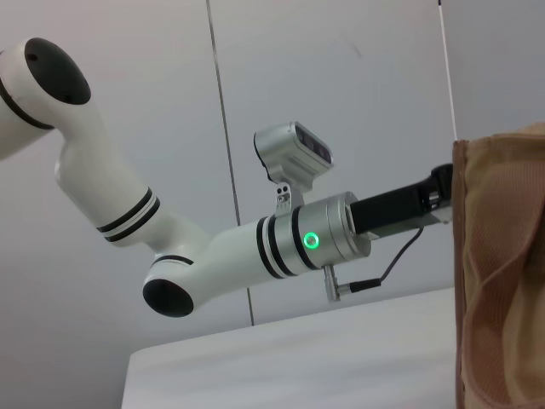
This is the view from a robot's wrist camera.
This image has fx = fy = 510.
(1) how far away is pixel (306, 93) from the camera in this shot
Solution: Around 85.7 cm
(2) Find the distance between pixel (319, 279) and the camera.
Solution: Around 87.5 cm
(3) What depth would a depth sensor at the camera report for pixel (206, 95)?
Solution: Around 82.4 cm
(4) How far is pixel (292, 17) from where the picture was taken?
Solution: Around 84.8 cm
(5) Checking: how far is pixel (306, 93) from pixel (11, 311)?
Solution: Around 57.4 cm
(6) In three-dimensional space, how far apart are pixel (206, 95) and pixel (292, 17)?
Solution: Around 19.3 cm
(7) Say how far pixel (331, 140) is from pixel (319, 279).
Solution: Around 23.6 cm
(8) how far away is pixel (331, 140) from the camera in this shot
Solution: Around 86.9 cm
